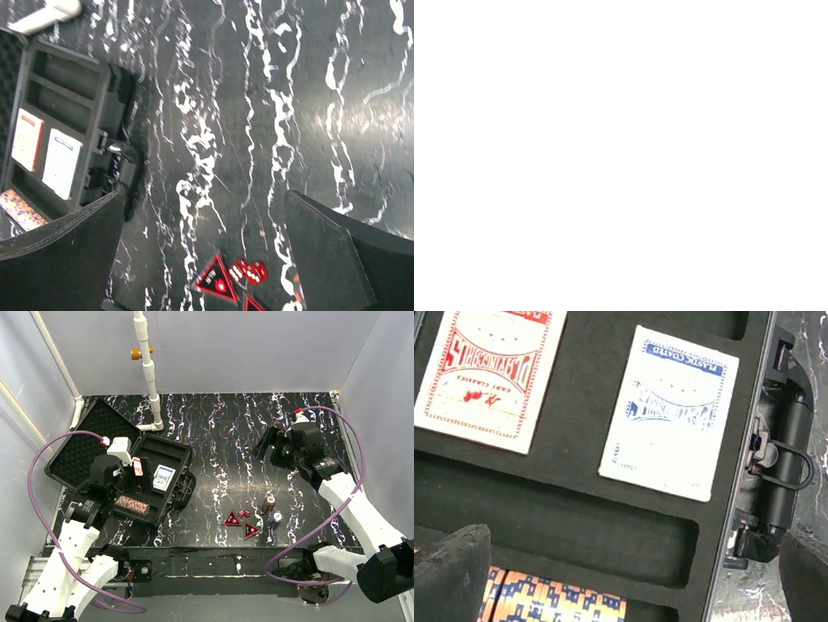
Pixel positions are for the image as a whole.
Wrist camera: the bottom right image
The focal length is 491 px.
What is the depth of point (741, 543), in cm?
29.9
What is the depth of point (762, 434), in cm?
30.2
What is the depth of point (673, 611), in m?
0.29
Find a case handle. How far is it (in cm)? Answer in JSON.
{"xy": [780, 464], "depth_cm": 33.3}
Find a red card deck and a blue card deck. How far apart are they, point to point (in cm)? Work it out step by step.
Red card deck: at (490, 362), depth ≈ 27.3 cm
Blue card deck: at (669, 413), depth ≈ 28.5 cm
Difference across the image ≈ 10.4 cm
Depth difference = 28.5 − 27.3 = 1.2 cm
Total distance = √(difference across the image² + depth difference²) = √(10.4² + 1.2²) = 10.5 cm
